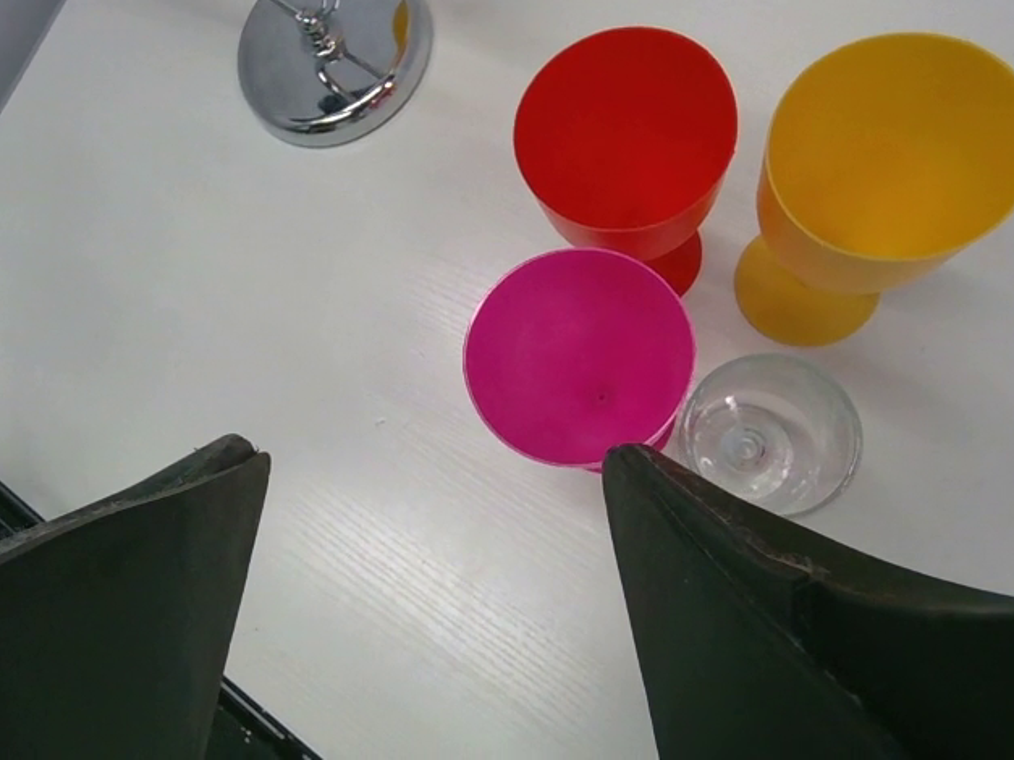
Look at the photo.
1. A curtain drawn across the picture starting from the right side would cover which first, the yellow goblet or the pink cup at (579,343)?
the yellow goblet
2. Viewed upside down, would the yellow goblet look higher in the photo than the pink cup at (579,343)?
no
3. If a line-scan sensor read this frame column by column starting from the left edge, which would it capture first, the yellow goblet or the pink cup at (579,343)?
the pink cup
4. After applying np.flipud to the image, which would appear higher, the yellow goblet or the pink cup at (579,343)?
the pink cup
